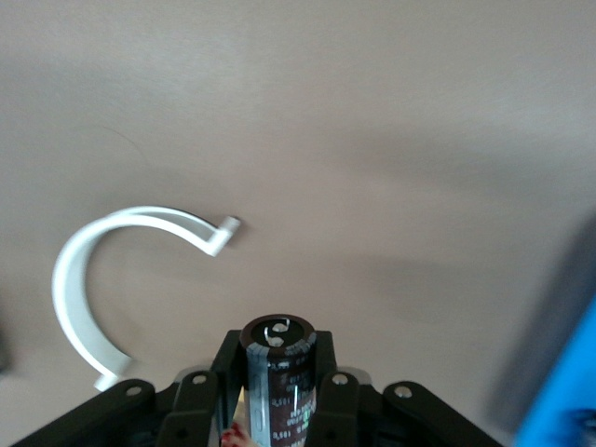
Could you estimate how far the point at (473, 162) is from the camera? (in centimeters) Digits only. 25.4
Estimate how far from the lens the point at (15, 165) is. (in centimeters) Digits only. 28.0
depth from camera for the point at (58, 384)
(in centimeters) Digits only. 34.8
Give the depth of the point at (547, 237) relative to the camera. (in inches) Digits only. 10.5
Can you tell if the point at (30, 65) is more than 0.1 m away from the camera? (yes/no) yes
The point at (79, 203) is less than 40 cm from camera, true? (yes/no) yes
